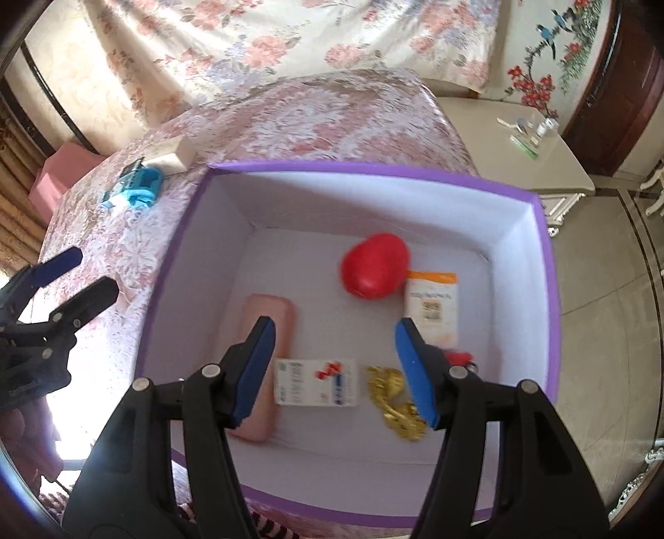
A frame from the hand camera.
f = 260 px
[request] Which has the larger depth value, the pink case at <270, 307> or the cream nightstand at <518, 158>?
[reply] the cream nightstand
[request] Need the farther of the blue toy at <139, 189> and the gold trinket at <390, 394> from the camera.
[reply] the blue toy
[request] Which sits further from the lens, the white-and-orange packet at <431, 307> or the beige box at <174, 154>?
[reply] the beige box
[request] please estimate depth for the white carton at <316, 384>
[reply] 18.8 centimeters
